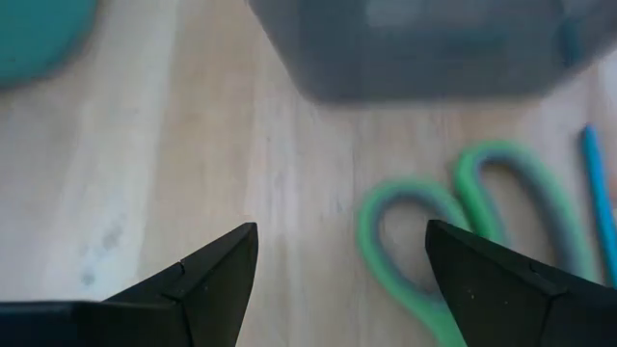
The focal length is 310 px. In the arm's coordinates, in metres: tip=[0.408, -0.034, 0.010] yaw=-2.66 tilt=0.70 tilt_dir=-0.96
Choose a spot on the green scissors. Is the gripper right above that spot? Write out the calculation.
Green scissors: at (363, 226)
Spot straight below the gripper: (341, 239)
Offset right in the picture ≈ 0.010 m
Offset up in the picture ≈ 0.005 m
Picture right, in the arm's axes = (cos(yaw), sin(yaw)) = (cos(-2.66), sin(-2.66)) = (-0.886, -0.463)
Picture up, in the arm's axes = (-sin(yaw), cos(yaw)) = (0.463, -0.886)
Move = offset right · picture right + offset up · picture up = 0.010 · (-0.886, -0.463) + 0.005 · (0.463, -0.886) = (-0.007, -0.009) m
Target = tip + move = (0.408, -0.034) + (-0.007, -0.009) = (0.401, -0.043) m
Length of the move = √((-0.007)² + (-0.009)²) = 0.011 m
Lined up (within 0.02 m)? 0.011 < 0.02, so yes
